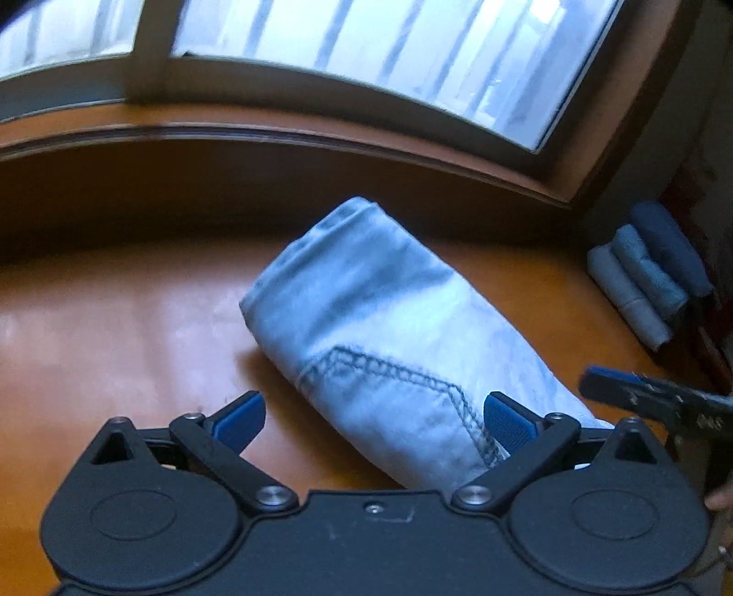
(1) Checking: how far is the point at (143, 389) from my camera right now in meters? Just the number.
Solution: 0.169
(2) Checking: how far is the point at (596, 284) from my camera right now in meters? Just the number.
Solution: 0.609
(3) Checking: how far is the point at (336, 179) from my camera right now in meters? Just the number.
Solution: 0.331
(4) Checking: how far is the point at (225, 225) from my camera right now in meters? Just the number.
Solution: 0.302
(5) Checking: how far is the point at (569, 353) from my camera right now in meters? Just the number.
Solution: 0.393
